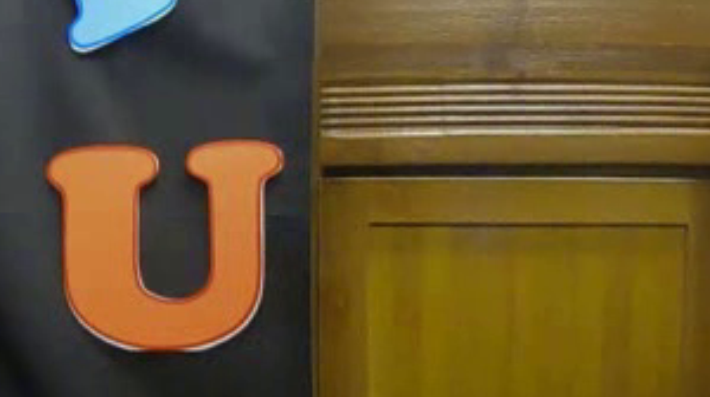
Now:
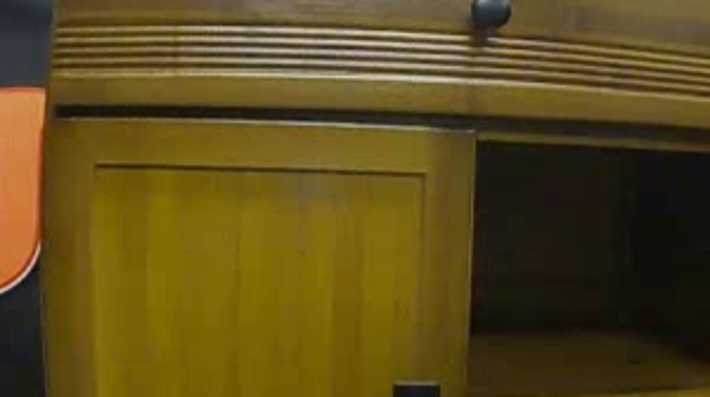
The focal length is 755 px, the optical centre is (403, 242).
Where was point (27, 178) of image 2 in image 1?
[247, 230]
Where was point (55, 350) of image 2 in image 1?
out of view
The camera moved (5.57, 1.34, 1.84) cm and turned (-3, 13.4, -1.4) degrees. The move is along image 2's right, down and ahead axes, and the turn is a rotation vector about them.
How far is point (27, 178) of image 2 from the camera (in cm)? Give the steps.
Same point in image 1: (247, 230)
Lens distortion: too large to triangulate
Depth by eye ≈ 81.6 cm
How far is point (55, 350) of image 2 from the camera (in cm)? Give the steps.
Same point in image 1: out of view, so can't triangulate
Depth by eye ≈ 41.7 cm
